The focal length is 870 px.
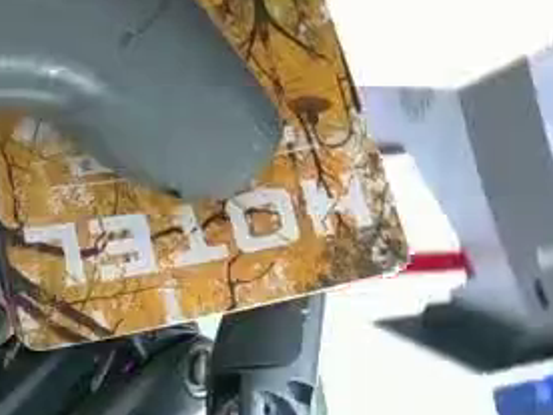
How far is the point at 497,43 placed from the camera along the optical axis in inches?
27.50

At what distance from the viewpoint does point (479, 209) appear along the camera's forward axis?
5.020 feet

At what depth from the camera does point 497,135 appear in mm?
1579

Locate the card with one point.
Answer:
(191, 255)

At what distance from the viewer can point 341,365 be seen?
3603mm

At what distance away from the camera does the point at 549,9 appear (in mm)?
652

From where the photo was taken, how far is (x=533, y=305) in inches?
58.18

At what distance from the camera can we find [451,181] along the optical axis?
62.35 inches
